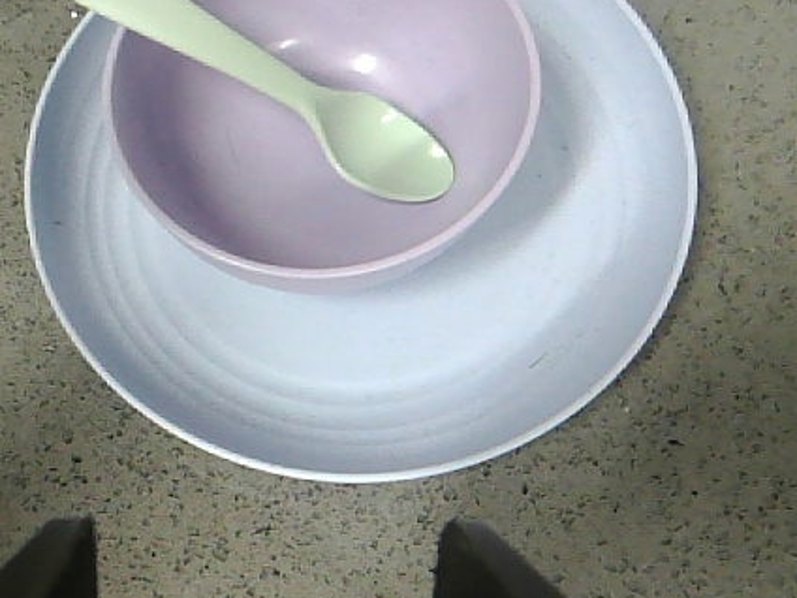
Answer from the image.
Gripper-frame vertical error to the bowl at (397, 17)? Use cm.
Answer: Up: 6.4 cm.
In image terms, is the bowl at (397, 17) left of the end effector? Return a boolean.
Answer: False
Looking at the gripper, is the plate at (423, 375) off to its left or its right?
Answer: Right.
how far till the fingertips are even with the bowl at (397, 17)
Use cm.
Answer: 24.7 cm.
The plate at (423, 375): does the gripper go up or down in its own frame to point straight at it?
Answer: Down.
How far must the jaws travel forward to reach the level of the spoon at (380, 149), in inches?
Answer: 8.8 in.
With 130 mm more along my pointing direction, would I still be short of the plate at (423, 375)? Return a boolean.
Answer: True
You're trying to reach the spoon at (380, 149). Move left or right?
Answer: Right.
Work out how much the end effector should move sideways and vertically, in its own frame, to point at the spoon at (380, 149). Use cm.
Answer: Right: 4.1 cm, then up: 2.1 cm.
